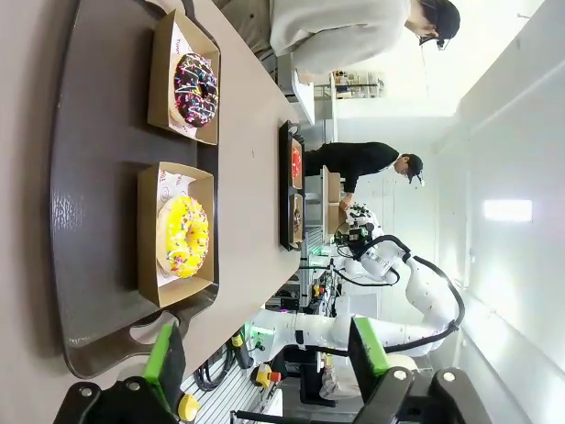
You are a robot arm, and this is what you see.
Between point 232,249 and point 548,238, the one closer to the camera is point 232,249.
The camera depth at point 295,128 is 3 ft.
The straight-line distance between point 548,238 and point 232,249 is 9 ft.
